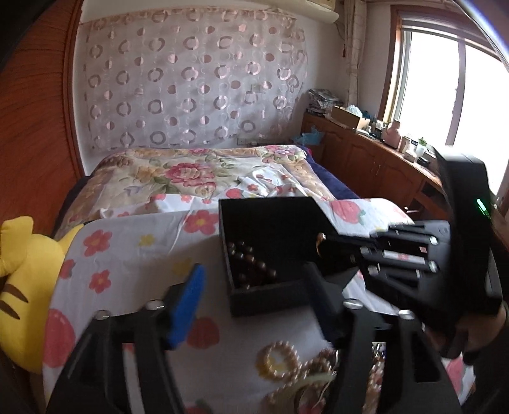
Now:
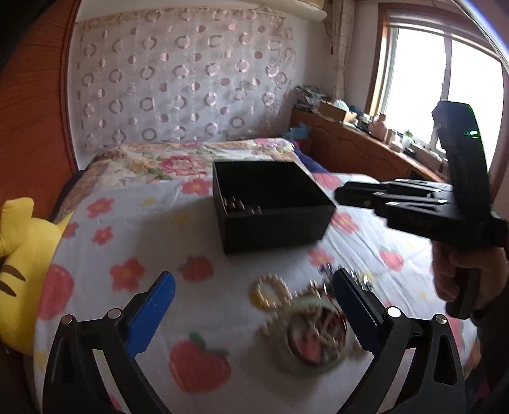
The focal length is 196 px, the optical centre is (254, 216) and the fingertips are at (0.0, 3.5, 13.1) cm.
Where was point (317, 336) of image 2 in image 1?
[322, 404]
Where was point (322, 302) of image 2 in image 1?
[331, 377]
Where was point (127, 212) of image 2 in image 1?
[124, 253]
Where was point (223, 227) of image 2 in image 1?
[230, 295]
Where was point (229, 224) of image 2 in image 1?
[235, 298]
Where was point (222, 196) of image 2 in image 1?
[228, 248]
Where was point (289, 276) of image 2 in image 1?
[301, 339]
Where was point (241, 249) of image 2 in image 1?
[250, 314]
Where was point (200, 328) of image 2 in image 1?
[207, 396]
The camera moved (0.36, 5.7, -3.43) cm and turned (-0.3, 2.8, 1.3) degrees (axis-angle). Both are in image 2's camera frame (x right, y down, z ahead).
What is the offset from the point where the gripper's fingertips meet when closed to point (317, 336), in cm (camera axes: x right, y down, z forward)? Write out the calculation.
Match in image 1: (322, 404)
Lens distortion: too large to triangulate
Estimated depth ≈ 14.3 cm
Right of the camera ≈ 5.6 cm
Down from the camera ≈ 10.5 cm
From the fingertips = (right, down, depth) - fingertips = (5.6, 10.5, 14.3) - (0.0, 3.5, 13.1) = (5.6, 7.0, 1.2) cm
Between the fingers? no
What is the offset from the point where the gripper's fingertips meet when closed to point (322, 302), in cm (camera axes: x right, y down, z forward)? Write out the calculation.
Match in image 1: (331, 377)
Lens distortion: too large to triangulate
Estimated depth ≈ 14.9 cm
Right of the camera ≈ 5.9 cm
Down from the camera ≈ 7.3 cm
From the fingertips = (right, down, depth) - fingertips = (5.9, 7.3, 14.9) - (0.0, 3.5, 13.1) = (5.9, 3.8, 1.8) cm
Between the fingers? no
